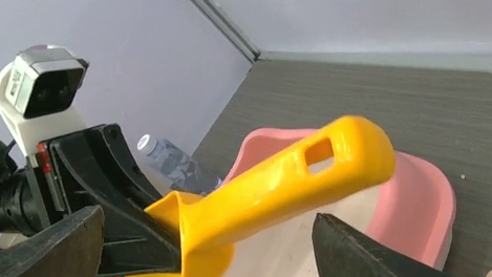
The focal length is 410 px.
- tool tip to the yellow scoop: 3.0 cm.
